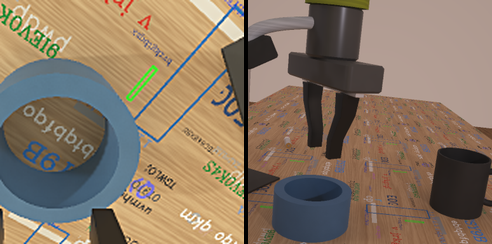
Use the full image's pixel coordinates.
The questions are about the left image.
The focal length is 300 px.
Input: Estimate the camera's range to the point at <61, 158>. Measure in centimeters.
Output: 22.8 cm.
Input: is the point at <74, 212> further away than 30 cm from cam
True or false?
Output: False.
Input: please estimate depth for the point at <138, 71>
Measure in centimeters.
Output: 21.8 cm.
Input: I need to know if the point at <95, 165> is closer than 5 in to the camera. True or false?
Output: False.
